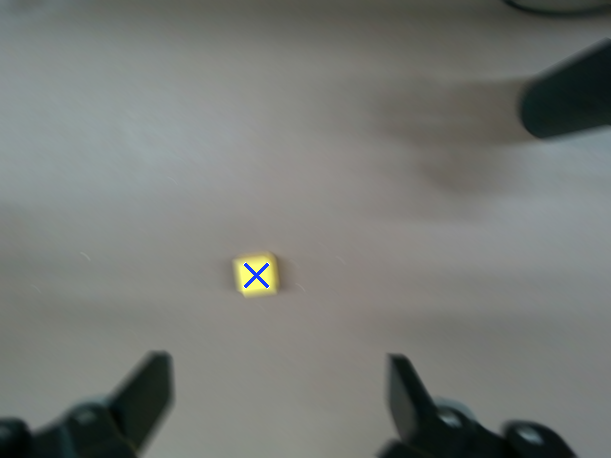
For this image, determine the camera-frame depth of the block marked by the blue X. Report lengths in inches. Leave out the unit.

21.2

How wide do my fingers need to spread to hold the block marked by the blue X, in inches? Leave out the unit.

2.3

